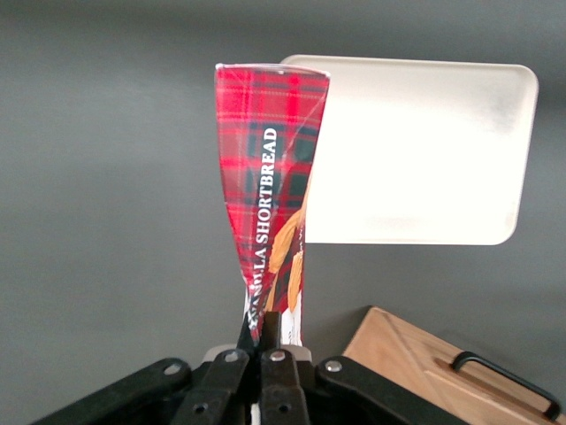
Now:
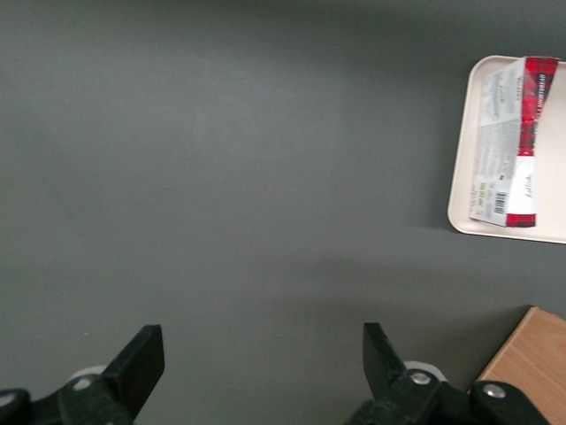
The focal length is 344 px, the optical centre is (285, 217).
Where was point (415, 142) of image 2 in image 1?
hidden
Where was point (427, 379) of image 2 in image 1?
on the gripper
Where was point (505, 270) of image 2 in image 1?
[345, 274]
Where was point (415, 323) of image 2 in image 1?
hidden
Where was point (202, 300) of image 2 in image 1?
[42, 331]
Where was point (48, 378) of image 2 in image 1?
out of view
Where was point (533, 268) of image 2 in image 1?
[373, 270]
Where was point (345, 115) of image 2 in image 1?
[157, 130]
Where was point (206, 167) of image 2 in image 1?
[19, 196]
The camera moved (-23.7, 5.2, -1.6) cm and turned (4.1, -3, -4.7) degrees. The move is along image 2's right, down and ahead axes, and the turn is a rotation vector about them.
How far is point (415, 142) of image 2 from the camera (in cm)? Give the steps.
In image 1: hidden, so can't triangulate
Estimated depth ~ 52.0 cm
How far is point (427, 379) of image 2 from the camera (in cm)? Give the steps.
In image 1: it moves with the camera, so can't triangulate
Estimated depth ~ 10.2 cm
